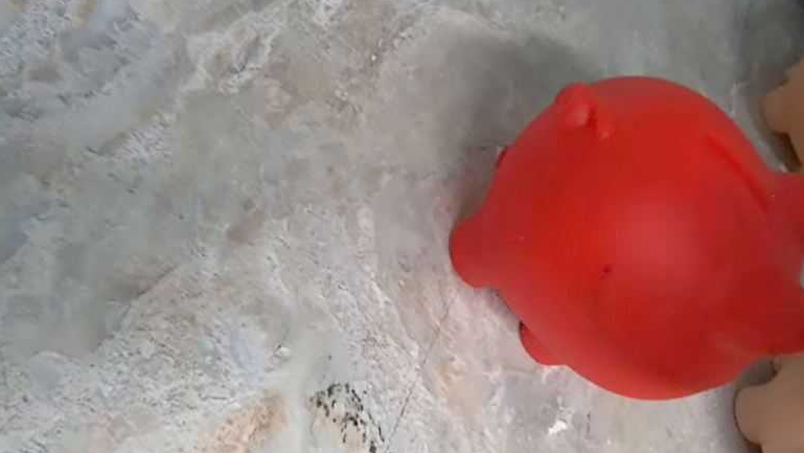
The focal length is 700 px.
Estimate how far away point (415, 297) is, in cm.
28.0
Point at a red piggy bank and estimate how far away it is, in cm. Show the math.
Location: (640, 233)
Endpoints: (580, 373), (737, 128)
Span in the image = sqrt((737 - 580)**2 + (373 - 128)**2) = 291 px
Actual span ~ 10.0 cm
Depth = focal length * actual span / span in the image = 700 * 10.0 / 291 = 24.1 cm
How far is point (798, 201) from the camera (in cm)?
24.6
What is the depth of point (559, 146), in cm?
25.4
